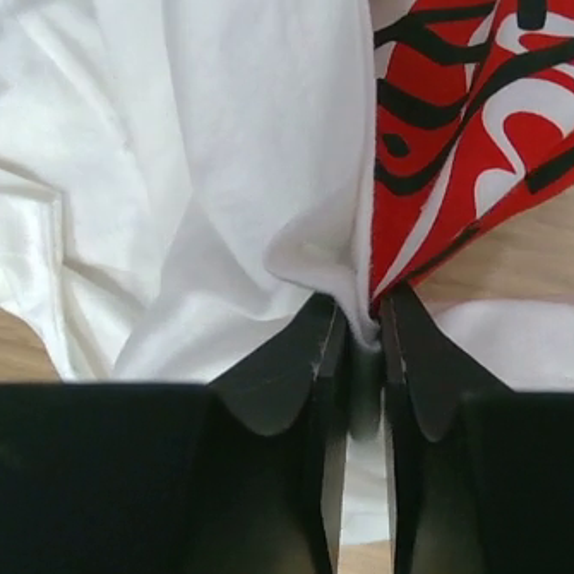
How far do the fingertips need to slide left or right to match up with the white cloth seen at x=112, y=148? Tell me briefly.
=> Just about 0.106 meters left.
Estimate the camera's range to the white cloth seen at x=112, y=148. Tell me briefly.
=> Around 0.274 meters.
